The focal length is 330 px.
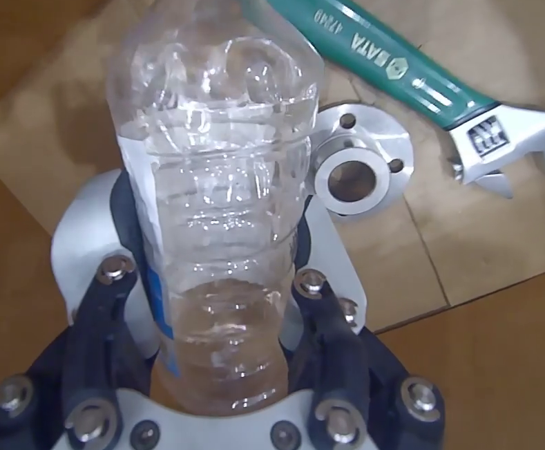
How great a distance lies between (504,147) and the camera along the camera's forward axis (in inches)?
5.61

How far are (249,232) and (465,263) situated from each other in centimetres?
12.9

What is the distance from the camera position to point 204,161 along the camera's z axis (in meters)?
0.088

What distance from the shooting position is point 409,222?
0.172m

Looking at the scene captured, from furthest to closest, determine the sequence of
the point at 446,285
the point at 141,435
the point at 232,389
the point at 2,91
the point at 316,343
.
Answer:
the point at 446,285, the point at 2,91, the point at 232,389, the point at 316,343, the point at 141,435

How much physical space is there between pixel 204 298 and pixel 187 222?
2.7 centimetres

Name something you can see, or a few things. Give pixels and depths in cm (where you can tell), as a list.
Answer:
- green-handled adjustable wrench (397, 69): 13.3 cm
- clear plastic bottle (216, 111)
- round metal flange (363, 171): 16.1 cm

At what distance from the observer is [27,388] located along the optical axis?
0.061 metres

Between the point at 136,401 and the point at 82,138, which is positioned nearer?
the point at 136,401

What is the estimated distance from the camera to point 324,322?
8.7cm

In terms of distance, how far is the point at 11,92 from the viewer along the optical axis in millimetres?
142

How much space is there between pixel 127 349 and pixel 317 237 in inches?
2.59

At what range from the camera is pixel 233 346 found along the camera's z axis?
11.4cm

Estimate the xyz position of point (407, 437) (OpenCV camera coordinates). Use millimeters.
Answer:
(27, 43, 72)

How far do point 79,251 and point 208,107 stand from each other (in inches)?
2.15

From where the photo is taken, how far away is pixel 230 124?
86 mm

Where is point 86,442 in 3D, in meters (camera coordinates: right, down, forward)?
(-0.032, 0.038, 0.054)
